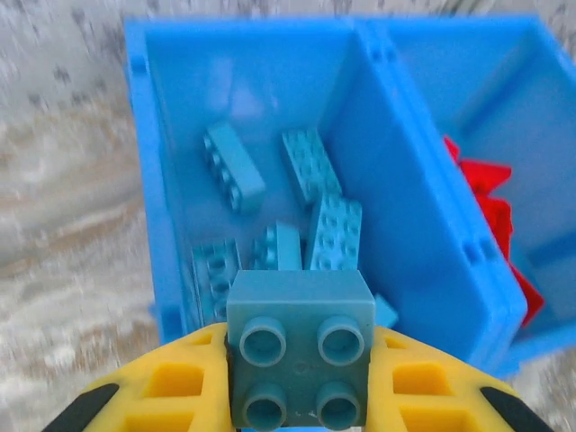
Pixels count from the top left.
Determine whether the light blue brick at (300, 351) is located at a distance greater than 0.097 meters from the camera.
No.

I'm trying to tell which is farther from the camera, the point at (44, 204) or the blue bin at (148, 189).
The point at (44, 204).

